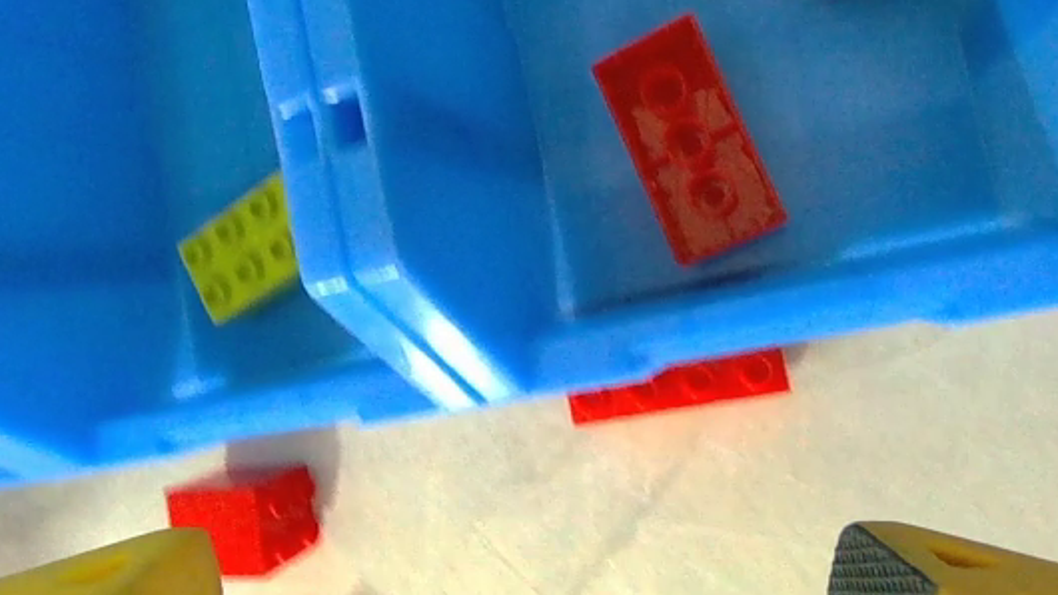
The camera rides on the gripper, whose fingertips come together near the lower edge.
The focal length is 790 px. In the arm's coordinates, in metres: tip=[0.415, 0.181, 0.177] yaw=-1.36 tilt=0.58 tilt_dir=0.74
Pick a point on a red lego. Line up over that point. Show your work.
Red lego: pixel (689, 142)
Going straight down, the gripper lands at: (678, 410)
Offset right in the picture ~ 0.005 m
Offset up in the picture ~ 0.076 m
Picture right, in the arm's axes = (cos(yaw), sin(yaw)) = (cos(-1.36), sin(-1.36)) = (0.209, -0.978)
Picture up, in the arm's axes = (-sin(yaw), cos(yaw)) = (0.978, 0.209)
Move = offset right * picture right + offset up * picture up = 0.005 * (0.209, -0.978) + 0.076 * (0.978, 0.209) = (0.075, 0.011) m
New position = tip + move = (0.415, 0.181) + (0.075, 0.011) = (0.490, 0.192) m
Distance to move = sqrt(0.075**2 + 0.011**2) = 0.076 m
Lined up to begin with (within 0.02 m)? 0.076 >= 0.02, so no
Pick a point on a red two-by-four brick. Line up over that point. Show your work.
Red two-by-four brick: pixel (743, 376)
Going straight down, the gripper lands at: (678, 410)
Offset right in the picture ~ 0.018 m
Offset up in the picture ~ 0.011 m
Picture right, in the arm's axes = (cos(yaw), sin(yaw)) = (cos(-1.36), sin(-1.36)) = (0.209, -0.978)
Picture up, in the arm's axes = (-sin(yaw), cos(yaw)) = (0.978, 0.209)
Move = offset right * picture right + offset up * picture up = 0.018 * (0.209, -0.978) + 0.011 * (0.978, 0.209) = (0.015, -0.015) m
New position = tip + move = (0.415, 0.181) + (0.015, -0.015) = (0.430, 0.166) m
Distance to move = sqrt(0.015**2 + (-0.015)**2) = 0.021 m
Lined up to begin with (within 0.02 m)? 0.021 >= 0.02, so no
